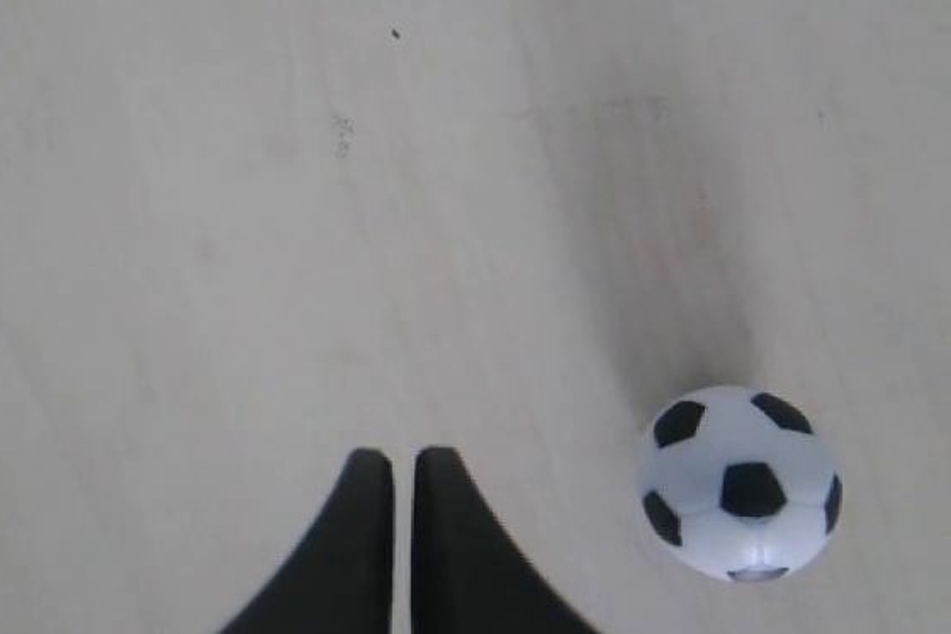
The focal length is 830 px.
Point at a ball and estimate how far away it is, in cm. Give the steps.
Position in the image: (737, 483)
Opposite edges: (741, 386), (741, 582)
Size in pixels = 582 - 386 = 196 px
Actual size ≈ 3.4 cm
Distance from the camera = focal length * actual size / size in pixels = 830 * 3.4 / 196 = 14.4 cm
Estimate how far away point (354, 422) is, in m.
0.184
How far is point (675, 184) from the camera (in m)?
0.172
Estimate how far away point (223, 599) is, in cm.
19.2
